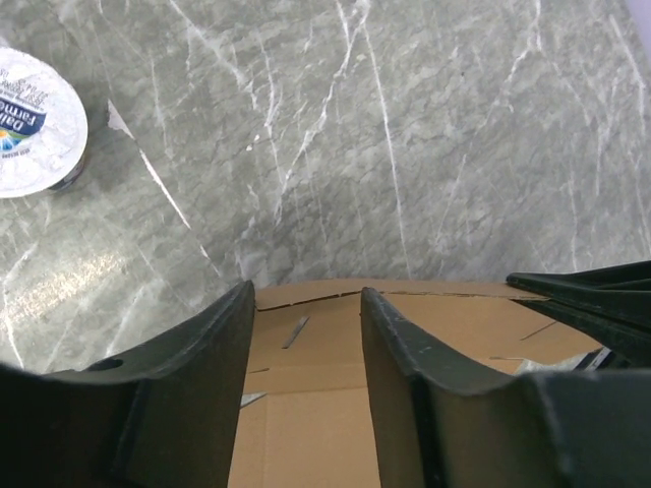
The separation between the fingertips and the yogurt cup measures 16.2 cm.
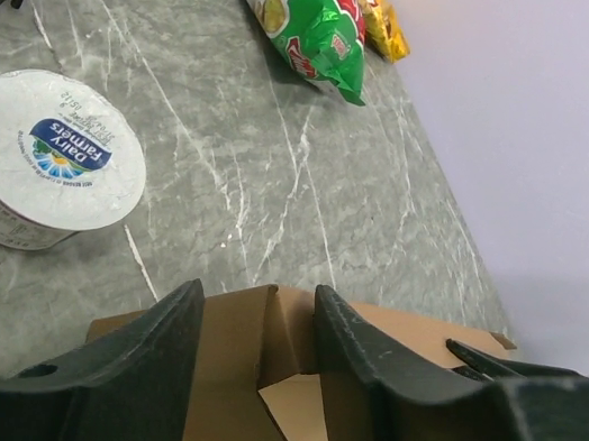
The separation between the fingertips and the paper box @ (256, 405) measures 3.6 cm.
